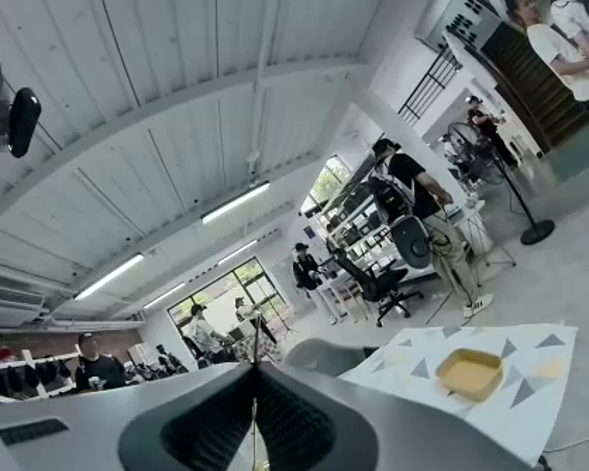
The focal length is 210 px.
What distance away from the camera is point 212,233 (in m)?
4.239

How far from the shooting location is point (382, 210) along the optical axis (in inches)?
75.91

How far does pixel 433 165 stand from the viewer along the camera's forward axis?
2.543 m

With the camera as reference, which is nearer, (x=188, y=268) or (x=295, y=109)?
(x=295, y=109)

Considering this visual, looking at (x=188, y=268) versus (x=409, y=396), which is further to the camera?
(x=188, y=268)

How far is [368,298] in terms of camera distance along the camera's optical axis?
2.566 m

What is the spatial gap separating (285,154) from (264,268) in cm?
254.3

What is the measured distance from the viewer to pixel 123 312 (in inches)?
144.06

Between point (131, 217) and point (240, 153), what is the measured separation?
67.26 inches

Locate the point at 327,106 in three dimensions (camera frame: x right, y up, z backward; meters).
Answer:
(0.563, 2.033, -3.169)

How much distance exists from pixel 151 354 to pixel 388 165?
5.741 meters

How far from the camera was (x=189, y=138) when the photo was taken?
2.028 m

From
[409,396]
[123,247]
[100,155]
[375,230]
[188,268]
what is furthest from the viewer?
[188,268]

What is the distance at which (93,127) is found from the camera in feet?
3.800

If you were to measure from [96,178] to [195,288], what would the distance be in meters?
3.372

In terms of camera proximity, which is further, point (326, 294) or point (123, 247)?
point (326, 294)

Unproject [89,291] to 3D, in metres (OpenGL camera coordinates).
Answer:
(-2.806, -0.717, -2.056)

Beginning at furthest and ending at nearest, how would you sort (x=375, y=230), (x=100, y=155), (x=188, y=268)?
(x=188, y=268) > (x=375, y=230) > (x=100, y=155)

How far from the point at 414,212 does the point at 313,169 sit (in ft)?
9.927

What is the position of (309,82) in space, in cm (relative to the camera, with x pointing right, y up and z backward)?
(23.8, 194.3, -246.1)

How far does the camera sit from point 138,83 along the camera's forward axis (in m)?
1.190

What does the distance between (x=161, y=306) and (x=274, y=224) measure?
3367mm

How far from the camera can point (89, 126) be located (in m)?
1.120
